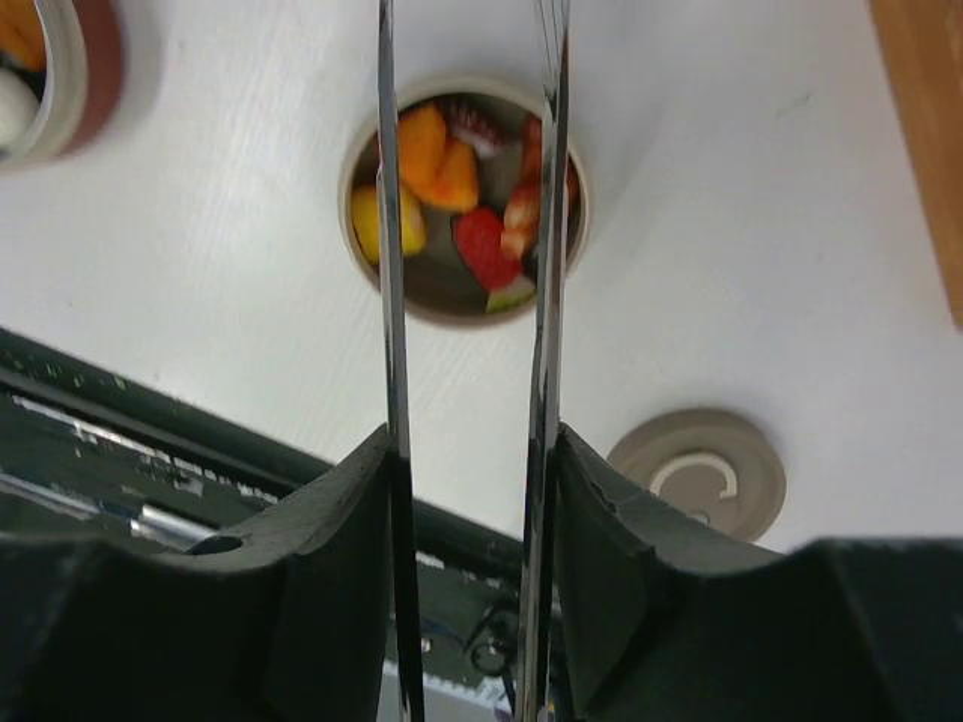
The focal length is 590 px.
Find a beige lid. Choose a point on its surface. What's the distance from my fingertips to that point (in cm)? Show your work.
Where the fingertips would meet: at (474, 429), depth ≈ 14.9 cm
Beige lid: at (703, 459), depth ≈ 35.9 cm
Ahead = object depth − fingertip depth = 35.9 − 14.9 = 21.0 cm
Right of the fingertips ≈ 13.8 cm
Down from the fingertips ≈ 4.2 cm
Straight-line distance = √(ahead² + right² + down²) = √(21.0² + 13.8² + 4.2²) = 25.5 cm
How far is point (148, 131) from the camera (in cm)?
28.9
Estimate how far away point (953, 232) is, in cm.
29.4
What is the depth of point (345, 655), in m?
0.08
